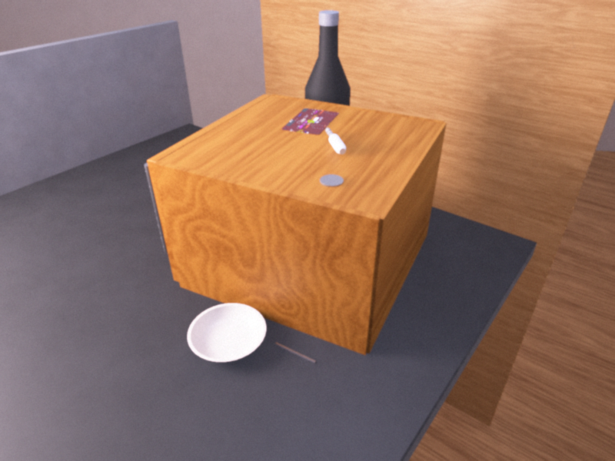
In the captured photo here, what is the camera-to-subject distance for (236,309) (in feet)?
1.881

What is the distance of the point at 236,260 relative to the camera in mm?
545

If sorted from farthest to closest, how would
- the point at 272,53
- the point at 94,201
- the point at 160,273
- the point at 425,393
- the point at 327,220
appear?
the point at 272,53, the point at 94,201, the point at 160,273, the point at 425,393, the point at 327,220

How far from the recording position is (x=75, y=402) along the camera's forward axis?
480 mm

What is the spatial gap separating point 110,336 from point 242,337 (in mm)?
163

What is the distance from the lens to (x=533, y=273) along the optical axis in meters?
1.068

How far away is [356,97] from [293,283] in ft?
2.483

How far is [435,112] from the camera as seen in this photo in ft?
3.406

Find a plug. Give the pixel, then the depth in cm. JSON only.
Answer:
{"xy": [336, 142], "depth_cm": 54.1}

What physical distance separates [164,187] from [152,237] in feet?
0.703

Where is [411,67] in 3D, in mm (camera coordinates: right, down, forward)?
(234, -367, 1024)

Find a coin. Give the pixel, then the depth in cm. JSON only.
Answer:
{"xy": [331, 180], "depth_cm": 48.3}

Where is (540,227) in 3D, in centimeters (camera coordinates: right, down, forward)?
(51.5, -0.6, 100.9)

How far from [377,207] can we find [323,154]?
0.128 meters

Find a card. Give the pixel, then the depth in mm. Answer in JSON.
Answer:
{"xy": [310, 121], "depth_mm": 625}

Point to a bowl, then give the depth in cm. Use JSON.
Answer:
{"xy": [226, 332], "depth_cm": 55.5}

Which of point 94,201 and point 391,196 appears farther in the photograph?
point 94,201

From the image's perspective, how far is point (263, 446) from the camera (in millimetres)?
439

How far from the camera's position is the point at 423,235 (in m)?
0.690

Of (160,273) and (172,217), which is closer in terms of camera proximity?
(172,217)

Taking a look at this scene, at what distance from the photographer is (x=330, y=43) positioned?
69.9 centimetres
